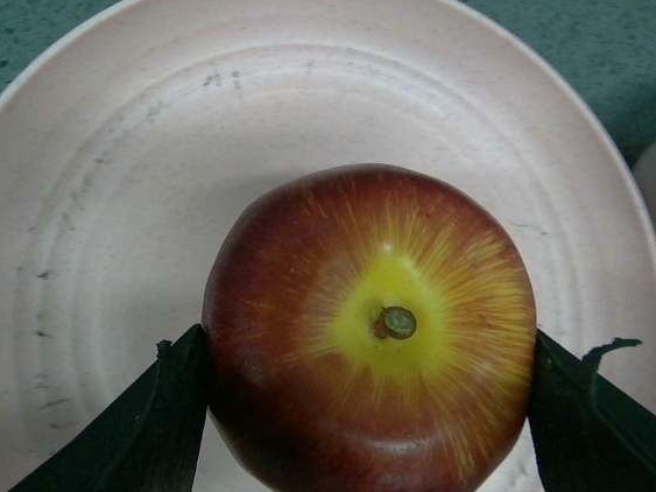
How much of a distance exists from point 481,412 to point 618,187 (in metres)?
0.117

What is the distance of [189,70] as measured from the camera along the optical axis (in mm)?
159

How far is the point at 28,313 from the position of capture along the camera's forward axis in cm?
13.7

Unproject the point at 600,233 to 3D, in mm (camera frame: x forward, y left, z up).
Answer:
(167, -97, 4)

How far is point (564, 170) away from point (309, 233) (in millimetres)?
124

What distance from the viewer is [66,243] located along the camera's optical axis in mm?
144

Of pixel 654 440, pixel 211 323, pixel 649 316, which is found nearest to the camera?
pixel 654 440

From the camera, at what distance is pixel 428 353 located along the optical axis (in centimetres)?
8.6

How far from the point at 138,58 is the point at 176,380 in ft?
0.381

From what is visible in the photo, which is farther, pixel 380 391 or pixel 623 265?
pixel 623 265

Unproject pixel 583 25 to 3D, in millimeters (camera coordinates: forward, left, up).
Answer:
(213, -115, 99)

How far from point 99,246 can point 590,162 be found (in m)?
0.170

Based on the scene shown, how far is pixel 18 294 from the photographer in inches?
5.35

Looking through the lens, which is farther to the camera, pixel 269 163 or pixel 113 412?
pixel 269 163

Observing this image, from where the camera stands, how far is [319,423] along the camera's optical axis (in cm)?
8.1

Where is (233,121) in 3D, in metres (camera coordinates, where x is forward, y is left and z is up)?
(0.164, 0.033, 0.044)

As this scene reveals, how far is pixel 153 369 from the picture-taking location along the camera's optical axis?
3.19 inches

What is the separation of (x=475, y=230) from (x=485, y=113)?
9.6 cm

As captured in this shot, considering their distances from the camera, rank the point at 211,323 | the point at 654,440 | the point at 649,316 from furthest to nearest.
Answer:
the point at 649,316 > the point at 211,323 > the point at 654,440

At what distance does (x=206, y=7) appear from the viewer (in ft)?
0.500

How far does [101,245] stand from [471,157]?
0.441ft

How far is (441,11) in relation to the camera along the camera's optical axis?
0.540 ft

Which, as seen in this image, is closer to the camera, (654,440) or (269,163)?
(654,440)
